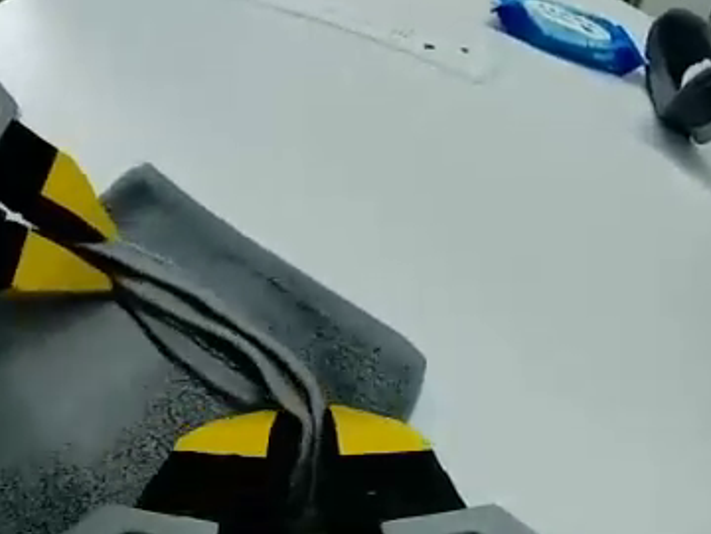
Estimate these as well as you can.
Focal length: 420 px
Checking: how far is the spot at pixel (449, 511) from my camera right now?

6.6 centimeters

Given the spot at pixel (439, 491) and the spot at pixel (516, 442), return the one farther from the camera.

the spot at pixel (516, 442)

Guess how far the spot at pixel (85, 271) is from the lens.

12.7 centimeters

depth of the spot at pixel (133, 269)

14.3 centimeters

